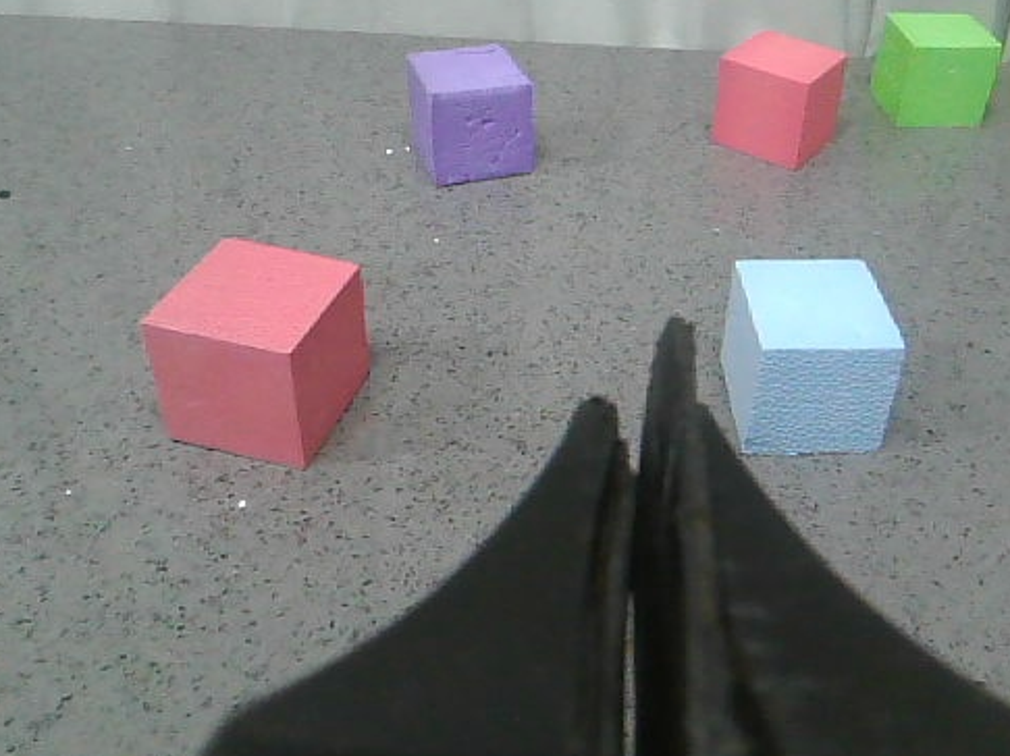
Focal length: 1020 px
what is distance of the block near (258, 349) to the camera
1: 19.8 cm
2: 10.5 cm
3: 70.9 cm
4: 37.5 cm

4

The larger red cube near (780, 82) — how wide is it in reality?
1: 5.1 cm
2: 3.2 cm
3: 8.1 cm
4: 12.8 cm

3

Determine whether the block near (258, 349) is narrower than 4 cm.
1: Yes
2: No

2

Between the larger red cube near (780, 82) and the block near (258, 349), how far is it?
1: 72.4 cm
2: 149.8 cm
3: 35.0 cm

3

